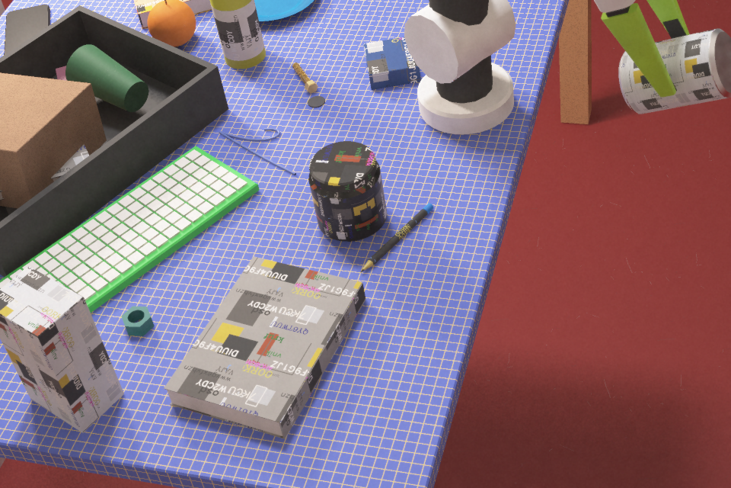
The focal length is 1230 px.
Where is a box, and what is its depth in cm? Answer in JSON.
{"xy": [57, 348], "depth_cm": 128.1}
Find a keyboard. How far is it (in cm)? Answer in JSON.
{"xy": [142, 227], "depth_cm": 156.9}
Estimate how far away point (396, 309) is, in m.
1.435
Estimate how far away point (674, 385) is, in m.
2.456
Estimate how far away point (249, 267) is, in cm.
147.5
